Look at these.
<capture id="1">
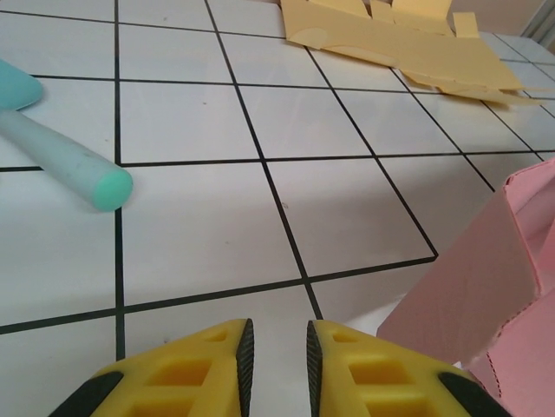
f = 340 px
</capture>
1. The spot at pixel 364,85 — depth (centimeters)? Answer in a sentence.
The camera sees the spot at pixel 364,85 at a depth of 37 cm.
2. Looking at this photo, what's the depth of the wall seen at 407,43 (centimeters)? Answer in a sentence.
The range from the camera to the wall seen at 407,43 is 46 cm.
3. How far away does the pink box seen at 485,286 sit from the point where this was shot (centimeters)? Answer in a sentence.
Measured from the camera, the pink box seen at 485,286 is 9 cm away.
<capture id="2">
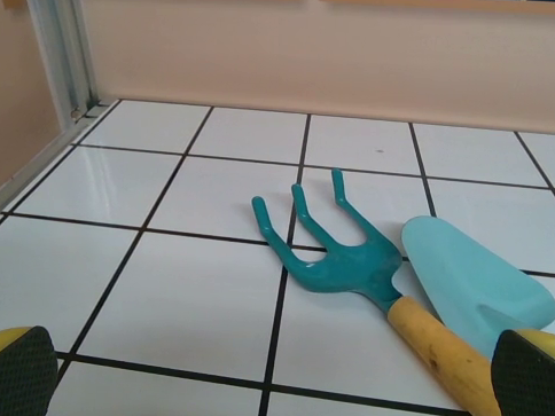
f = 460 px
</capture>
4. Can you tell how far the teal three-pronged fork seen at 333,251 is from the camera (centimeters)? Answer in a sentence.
From the viewpoint of this photo, the teal three-pronged fork seen at 333,251 is 28 cm away.
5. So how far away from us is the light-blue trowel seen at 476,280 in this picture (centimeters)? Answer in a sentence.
The depth at the light-blue trowel seen at 476,280 is 26 cm.
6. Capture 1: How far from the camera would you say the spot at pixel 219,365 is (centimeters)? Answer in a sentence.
The estimated depth of the spot at pixel 219,365 from the camera is 7 cm.
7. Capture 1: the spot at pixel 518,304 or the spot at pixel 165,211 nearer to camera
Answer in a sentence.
Of the spot at pixel 518,304 and the spot at pixel 165,211, nearest the camera position is the spot at pixel 518,304.
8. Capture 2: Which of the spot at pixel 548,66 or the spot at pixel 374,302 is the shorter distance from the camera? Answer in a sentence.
Weighing the spot at pixel 548,66 against the spot at pixel 374,302 for camera distance, the nearer is the spot at pixel 374,302.
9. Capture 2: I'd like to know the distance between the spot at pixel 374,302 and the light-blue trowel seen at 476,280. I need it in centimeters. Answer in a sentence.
distance from the spot at pixel 374,302 to the light-blue trowel seen at 476,280 is roughly 6 cm
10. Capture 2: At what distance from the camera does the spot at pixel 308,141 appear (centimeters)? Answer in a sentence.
The distance from the camera to the spot at pixel 308,141 is 41 cm.
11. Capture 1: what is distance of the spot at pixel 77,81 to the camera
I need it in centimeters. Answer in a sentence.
The image puts the spot at pixel 77,81 at a depth of 27 cm.
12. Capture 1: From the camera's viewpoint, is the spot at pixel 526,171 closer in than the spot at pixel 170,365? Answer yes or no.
no
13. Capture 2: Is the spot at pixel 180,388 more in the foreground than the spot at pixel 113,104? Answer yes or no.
yes
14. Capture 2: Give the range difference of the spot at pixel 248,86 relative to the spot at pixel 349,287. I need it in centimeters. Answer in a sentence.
The extra depth of the spot at pixel 248,86 over the spot at pixel 349,287 is 22 cm.
